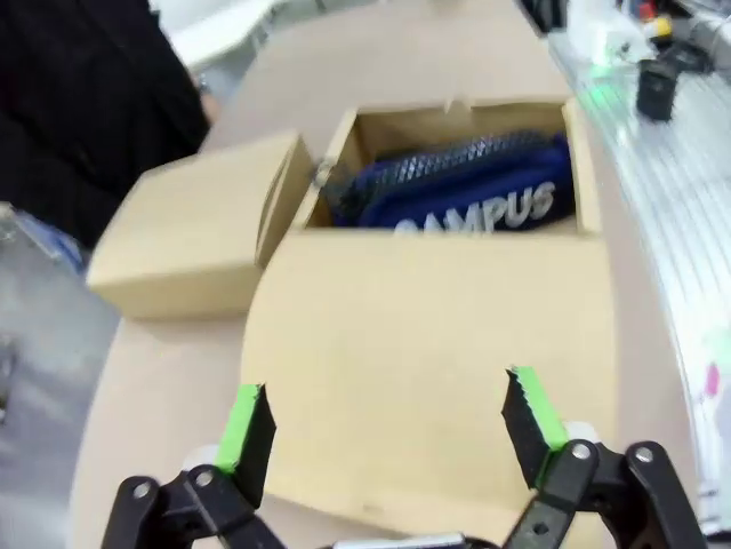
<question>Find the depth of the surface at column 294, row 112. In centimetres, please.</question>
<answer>62.2 cm</answer>
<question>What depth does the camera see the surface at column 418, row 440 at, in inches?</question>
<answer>8.5 in</answer>
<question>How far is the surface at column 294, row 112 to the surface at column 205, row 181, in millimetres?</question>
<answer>271 mm</answer>
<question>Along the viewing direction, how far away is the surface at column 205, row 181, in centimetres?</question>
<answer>41.3 cm</answer>
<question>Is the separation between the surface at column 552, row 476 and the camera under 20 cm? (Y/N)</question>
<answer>Y</answer>
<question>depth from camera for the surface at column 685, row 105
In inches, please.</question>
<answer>22.8 in</answer>
